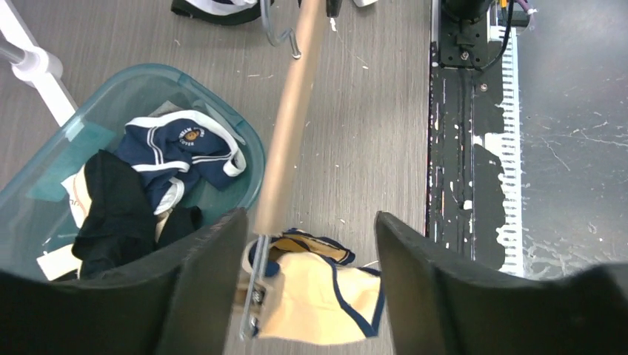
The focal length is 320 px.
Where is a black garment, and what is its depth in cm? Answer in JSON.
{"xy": [114, 240], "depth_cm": 34.6}
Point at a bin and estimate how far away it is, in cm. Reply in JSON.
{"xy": [38, 227], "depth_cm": 43.3}
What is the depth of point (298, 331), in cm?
20.9
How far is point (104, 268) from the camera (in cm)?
34.1
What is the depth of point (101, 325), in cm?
5.3
